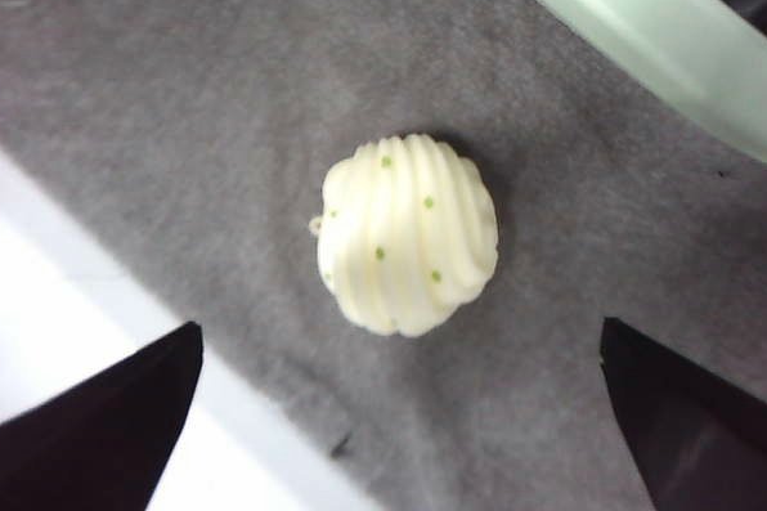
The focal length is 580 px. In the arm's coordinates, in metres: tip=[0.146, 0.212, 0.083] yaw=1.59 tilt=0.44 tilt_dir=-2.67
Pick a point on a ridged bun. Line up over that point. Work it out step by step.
Ridged bun: at (407, 233)
Where the gripper would land: (430, 311)
Error right in the image ≈ -0.007 m
Error up in the image ≈ 0.021 m
Image right, in the arm's axes = (cos(yaw), sin(yaw)) = (cos(1.59), sin(1.59)) = (-0.019, 1.000)
Image up, in the arm's axes = (-sin(yaw), cos(yaw)) = (-1.000, -0.019)
Move = error right · image right + error up · image up = -0.007 · (-0.019, 1.000) + 0.021 · (-1.000, -0.019) = (-0.021, -0.007) m
Target = tip + move = (0.146, 0.212) + (-0.021, -0.007) = (0.125, 0.205) m
Length of the move = √((-0.021)² + (-0.007)²) = 0.022 m
Lined up to begin with (within 0.02 m)? 0.022 ≥ 0.02, so no
